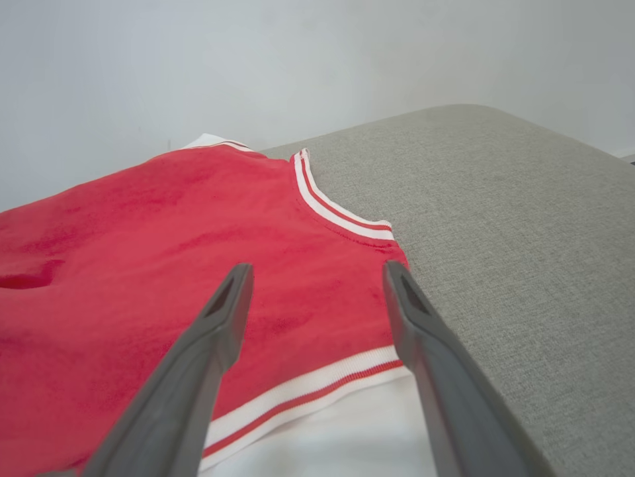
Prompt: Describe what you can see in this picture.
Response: A red garment with white-and-red striped trim is spread out on a grey and white surface in front of a pale wall, with two dark gripper fingers in the foreground.

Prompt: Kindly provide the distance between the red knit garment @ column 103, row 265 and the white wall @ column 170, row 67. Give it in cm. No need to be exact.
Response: 38 cm or so.

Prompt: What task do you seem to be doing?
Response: I seem to be handling a red garment laid out on a surface, perhaps to fold it.

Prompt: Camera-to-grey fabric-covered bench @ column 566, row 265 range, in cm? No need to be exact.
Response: I'd say 18 cm.

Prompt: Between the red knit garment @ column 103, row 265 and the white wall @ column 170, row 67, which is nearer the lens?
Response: The red knit garment is in front.

